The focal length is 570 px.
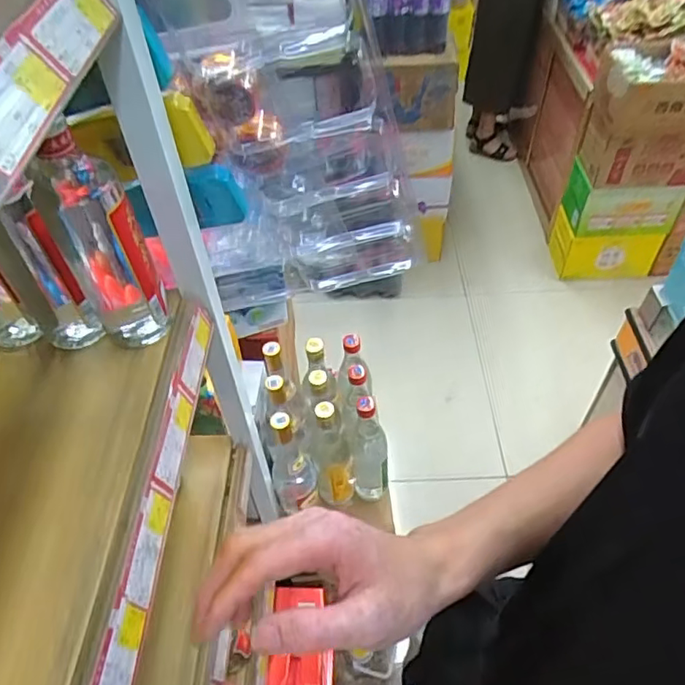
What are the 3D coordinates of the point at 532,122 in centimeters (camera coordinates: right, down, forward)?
(84.1, -97.3, 253.9)

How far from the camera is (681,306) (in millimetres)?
1039

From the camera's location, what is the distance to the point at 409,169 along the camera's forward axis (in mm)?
1927

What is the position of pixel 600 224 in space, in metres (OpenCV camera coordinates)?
(0.911, -0.416, 2.026)

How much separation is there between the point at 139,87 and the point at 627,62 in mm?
1667

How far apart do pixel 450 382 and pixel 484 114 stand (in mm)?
1354

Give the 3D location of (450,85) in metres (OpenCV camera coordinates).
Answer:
(0.339, -0.803, 1.797)

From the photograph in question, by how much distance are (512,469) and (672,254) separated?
38.88 inches

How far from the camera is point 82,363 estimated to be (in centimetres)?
52.6

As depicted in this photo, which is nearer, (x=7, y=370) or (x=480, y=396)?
(x=7, y=370)

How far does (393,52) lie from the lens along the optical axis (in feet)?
5.528

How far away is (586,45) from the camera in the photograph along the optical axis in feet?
6.058

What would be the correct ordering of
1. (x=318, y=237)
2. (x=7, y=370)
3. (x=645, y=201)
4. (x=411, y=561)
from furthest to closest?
(x=645, y=201) > (x=318, y=237) > (x=7, y=370) > (x=411, y=561)

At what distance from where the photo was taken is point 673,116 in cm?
162.2

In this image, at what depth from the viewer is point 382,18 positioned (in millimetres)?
1608

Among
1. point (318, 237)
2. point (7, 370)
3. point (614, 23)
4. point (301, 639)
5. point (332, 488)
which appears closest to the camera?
point (301, 639)

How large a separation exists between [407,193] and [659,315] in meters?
1.085

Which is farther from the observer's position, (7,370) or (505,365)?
(505,365)

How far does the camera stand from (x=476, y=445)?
2055mm

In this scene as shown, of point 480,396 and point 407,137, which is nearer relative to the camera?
point 407,137

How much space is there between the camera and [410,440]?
196.0cm

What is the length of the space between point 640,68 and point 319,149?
151.1 centimetres

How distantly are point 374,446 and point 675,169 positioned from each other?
148.9 centimetres
